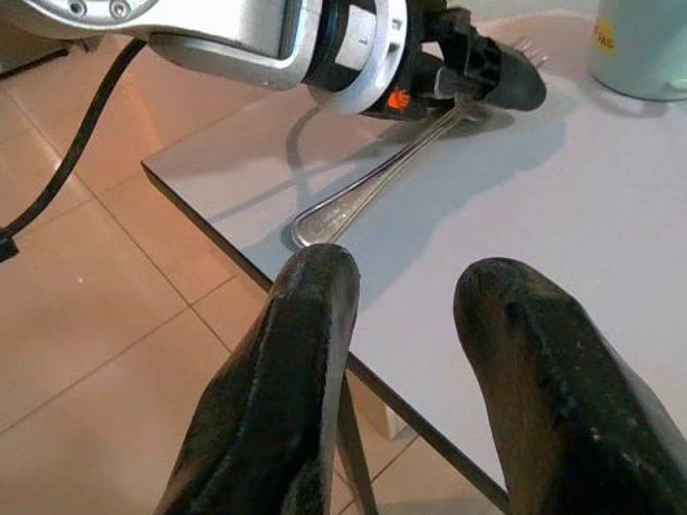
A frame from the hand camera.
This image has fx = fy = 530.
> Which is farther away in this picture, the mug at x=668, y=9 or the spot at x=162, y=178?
The spot at x=162, y=178, I'd say.
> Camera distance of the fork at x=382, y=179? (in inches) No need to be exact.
About 11 in.
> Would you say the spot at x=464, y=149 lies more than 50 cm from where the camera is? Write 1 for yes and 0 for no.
0
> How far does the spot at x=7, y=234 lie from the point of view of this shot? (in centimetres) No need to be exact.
Depth: 21 cm.
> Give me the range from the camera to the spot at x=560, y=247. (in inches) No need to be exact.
Depth: 9 in.
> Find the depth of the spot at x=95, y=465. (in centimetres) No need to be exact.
I'd say 92 cm.
